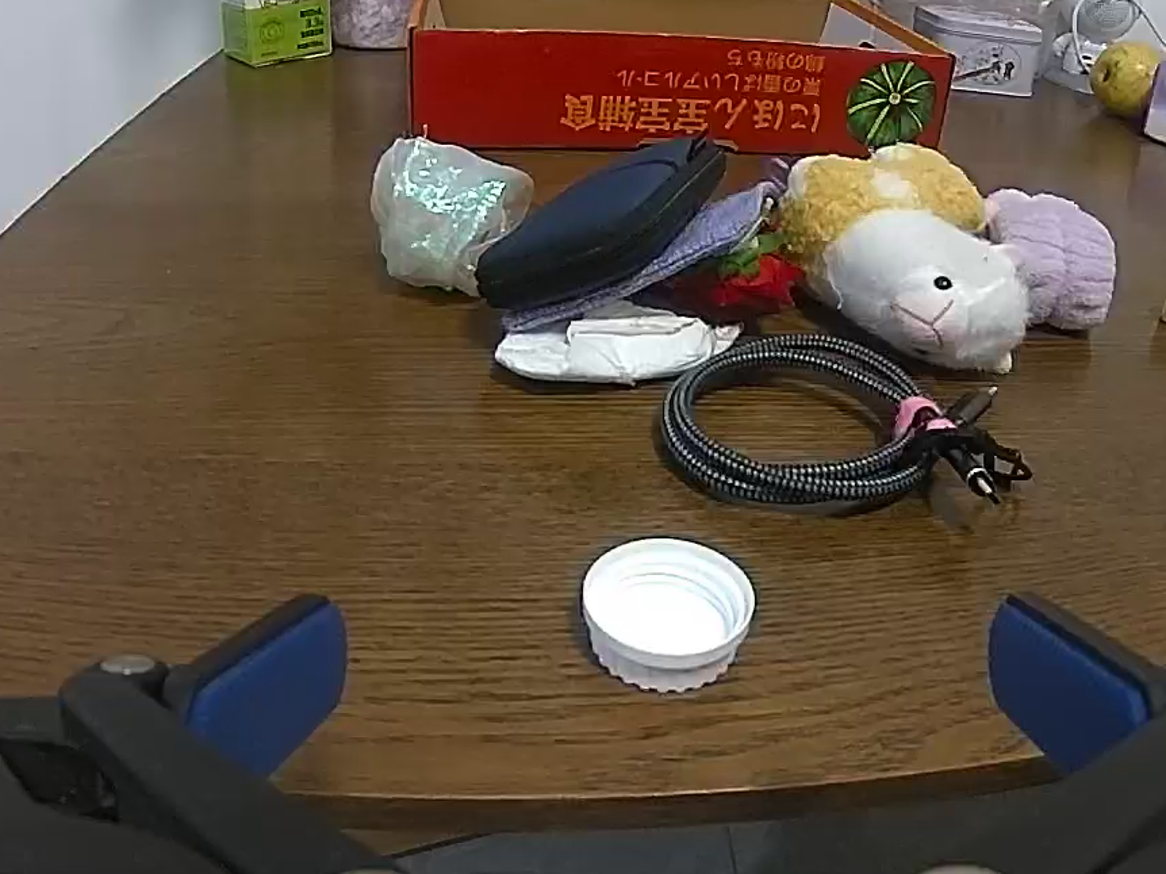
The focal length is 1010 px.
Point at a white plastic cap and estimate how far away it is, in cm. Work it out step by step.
Position in the image: (670, 609)
Edges: (585, 615), (751, 615)
Span in pixels = 751 − 585 = 166 px
Actual span ≈ 4.0 cm
Distance from the camera = focal length × actual span ÷ span in pixels = 1010 × 4.0 ÷ 166 = 24.3 cm
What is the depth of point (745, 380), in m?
0.36
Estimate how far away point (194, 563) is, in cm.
25.6
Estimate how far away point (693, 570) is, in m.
0.25
